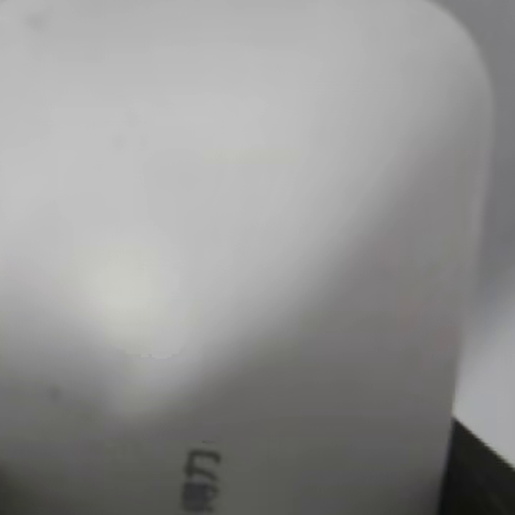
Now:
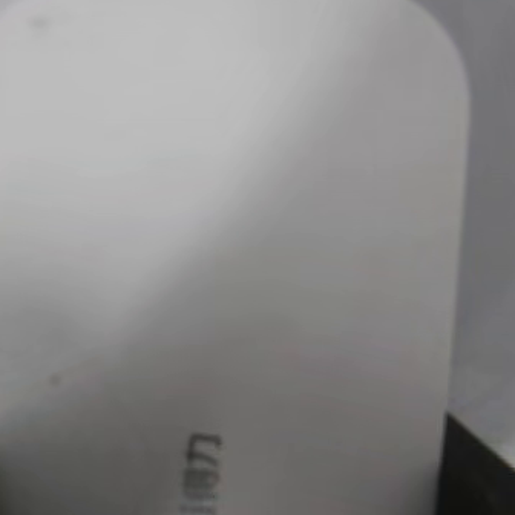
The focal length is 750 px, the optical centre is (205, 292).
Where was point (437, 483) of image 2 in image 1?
on the gripper
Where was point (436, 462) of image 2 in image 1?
on the gripper
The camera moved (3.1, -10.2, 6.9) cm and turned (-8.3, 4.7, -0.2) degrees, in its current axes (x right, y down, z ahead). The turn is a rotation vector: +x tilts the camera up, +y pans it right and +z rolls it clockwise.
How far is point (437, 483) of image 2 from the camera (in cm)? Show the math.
Match in image 1: it moves with the camera, so can't triangulate
Depth by eye: about 9.7 cm
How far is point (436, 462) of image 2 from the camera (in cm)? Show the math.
Match in image 1: it moves with the camera, so can't triangulate
Depth by eye: about 9.8 cm
